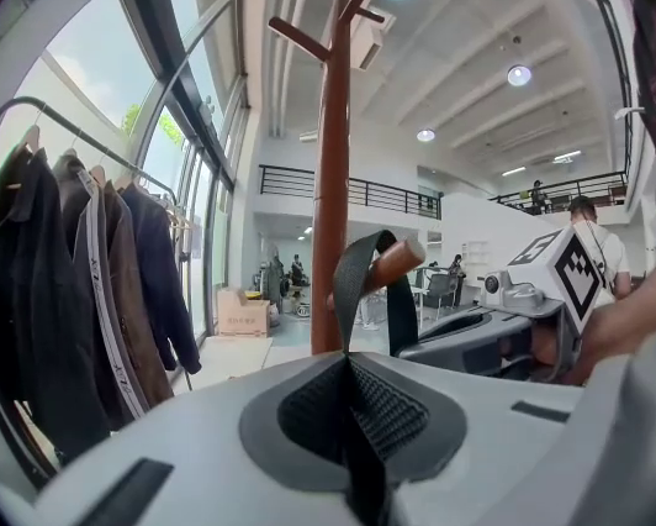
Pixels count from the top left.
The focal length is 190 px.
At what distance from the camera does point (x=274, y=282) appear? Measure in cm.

I'd estimate 370.7 cm.

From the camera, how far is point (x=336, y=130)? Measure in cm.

I'd say 15.0 cm.

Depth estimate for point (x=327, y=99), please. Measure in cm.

About 15.2 cm from the camera.

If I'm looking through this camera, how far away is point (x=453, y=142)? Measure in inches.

210.0 in from the camera.

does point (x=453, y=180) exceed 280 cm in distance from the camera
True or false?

true

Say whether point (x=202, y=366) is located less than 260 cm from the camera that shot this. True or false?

true

